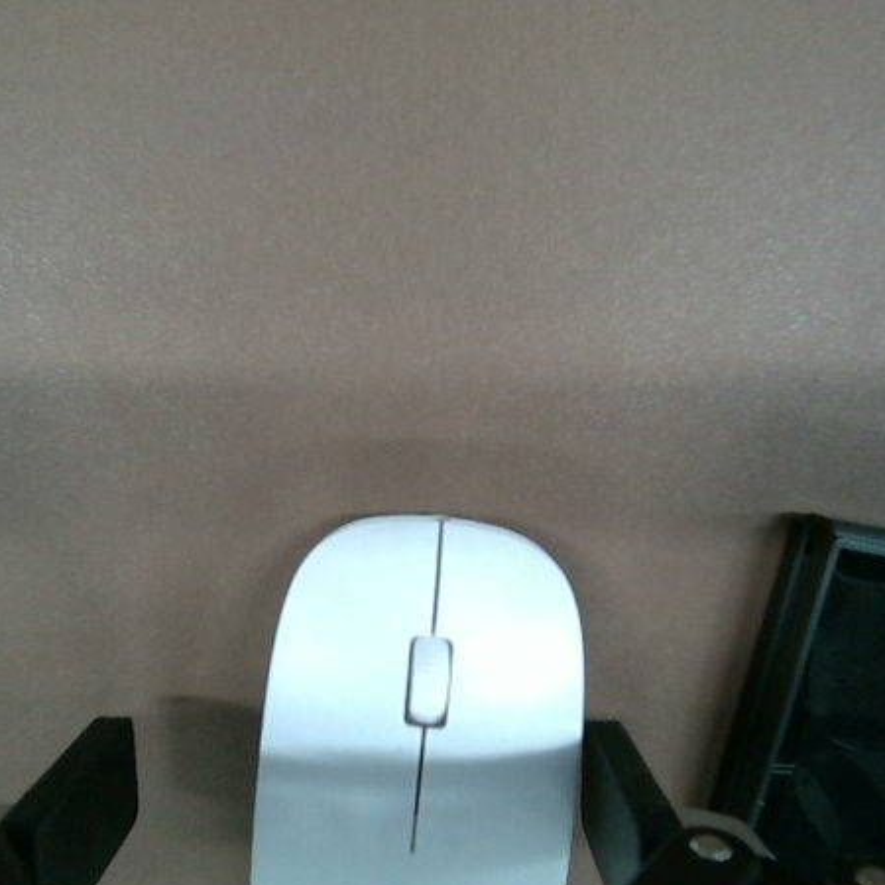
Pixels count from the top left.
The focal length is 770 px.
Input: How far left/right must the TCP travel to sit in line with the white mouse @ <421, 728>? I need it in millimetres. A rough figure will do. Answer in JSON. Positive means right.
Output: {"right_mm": 13}
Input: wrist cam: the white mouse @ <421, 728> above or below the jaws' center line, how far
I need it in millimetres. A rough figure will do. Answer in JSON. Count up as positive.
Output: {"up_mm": 24}
